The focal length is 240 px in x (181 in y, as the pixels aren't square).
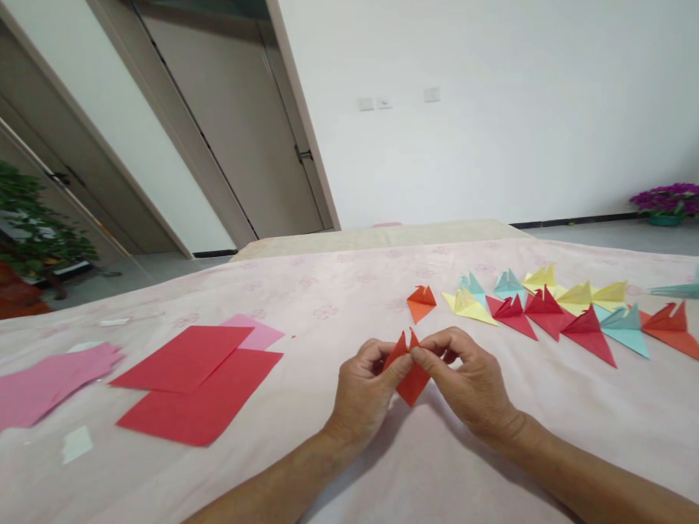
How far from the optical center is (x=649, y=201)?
1440mm

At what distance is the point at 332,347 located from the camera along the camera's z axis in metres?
0.406

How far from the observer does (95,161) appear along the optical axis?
190.4cm

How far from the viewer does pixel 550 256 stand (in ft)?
1.817

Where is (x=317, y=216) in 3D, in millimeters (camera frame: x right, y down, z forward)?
(-284, -575, 2332)

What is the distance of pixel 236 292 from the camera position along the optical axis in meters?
0.638

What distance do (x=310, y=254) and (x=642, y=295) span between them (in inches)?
31.76

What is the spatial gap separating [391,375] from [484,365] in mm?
94

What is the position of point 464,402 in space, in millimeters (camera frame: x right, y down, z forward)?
(103, 165, 204)

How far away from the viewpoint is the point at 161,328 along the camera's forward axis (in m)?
0.559

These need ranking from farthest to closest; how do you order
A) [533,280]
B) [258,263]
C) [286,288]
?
[258,263] > [286,288] > [533,280]

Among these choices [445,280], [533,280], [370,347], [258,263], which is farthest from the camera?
[258,263]

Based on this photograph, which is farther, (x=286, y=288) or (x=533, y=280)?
(x=286, y=288)

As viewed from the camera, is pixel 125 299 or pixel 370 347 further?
pixel 125 299

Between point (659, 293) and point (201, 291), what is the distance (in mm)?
996

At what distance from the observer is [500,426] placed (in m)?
0.194

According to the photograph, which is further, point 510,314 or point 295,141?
point 295,141

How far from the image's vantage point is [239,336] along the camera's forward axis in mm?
484

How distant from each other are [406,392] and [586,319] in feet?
0.982

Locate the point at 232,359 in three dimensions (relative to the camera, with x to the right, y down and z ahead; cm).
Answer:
(-18.7, 21.1, 43.0)

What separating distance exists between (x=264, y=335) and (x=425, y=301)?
0.312 metres

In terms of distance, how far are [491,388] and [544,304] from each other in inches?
10.54

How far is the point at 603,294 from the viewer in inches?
14.95
